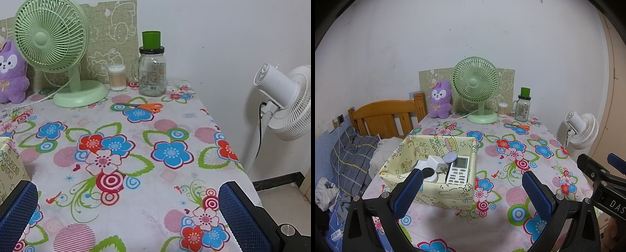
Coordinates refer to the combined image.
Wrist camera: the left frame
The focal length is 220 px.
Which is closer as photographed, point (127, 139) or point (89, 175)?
point (89, 175)

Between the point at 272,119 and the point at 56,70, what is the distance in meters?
0.727

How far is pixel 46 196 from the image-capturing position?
0.311 meters

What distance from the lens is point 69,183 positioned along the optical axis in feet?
1.109

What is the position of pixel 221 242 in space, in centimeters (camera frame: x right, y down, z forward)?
(9.2, 15.3, 25.3)

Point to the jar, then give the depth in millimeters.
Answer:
(152, 70), 601 millimeters

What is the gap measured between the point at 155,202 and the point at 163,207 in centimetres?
1.4

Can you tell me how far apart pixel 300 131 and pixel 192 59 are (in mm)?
448

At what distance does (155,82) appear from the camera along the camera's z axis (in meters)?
0.615

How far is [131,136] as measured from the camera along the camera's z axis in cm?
46.3

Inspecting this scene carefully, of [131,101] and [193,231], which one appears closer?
[193,231]

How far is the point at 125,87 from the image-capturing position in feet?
2.270

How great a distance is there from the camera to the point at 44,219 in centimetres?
27.1

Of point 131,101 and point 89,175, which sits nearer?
point 89,175

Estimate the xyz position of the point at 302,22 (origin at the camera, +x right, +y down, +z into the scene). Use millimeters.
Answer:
(643, -426, 699)

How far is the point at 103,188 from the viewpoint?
1.099 feet

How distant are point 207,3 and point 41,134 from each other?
0.648 metres

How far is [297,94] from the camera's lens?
2.054 feet
